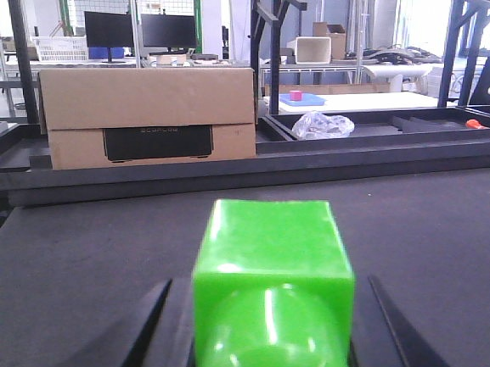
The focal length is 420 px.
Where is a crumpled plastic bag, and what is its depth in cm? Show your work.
Location: (323, 126)
Endpoints: (293, 126), (353, 123)
Apparent size = √((353 - 293)² + (126 - 123)²) = 60 px
Physical size ≈ 26.4 cm
Distance from the camera = focal length · physical size / apparent size = 420 · 26.4 / 60 = 184.8 cm
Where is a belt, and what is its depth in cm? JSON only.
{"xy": [442, 221], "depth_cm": 85.9}
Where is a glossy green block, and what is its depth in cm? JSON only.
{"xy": [272, 245], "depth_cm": 9.7}
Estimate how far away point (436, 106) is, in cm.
231.1
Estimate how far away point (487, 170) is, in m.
1.158
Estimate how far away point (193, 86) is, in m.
0.941
